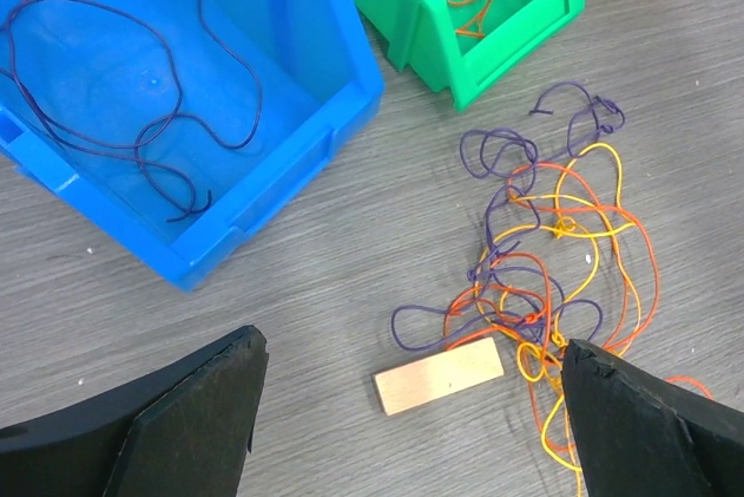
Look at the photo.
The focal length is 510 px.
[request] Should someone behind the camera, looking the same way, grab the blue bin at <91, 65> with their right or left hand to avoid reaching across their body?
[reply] Left.
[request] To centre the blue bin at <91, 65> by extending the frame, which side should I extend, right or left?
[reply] Left.
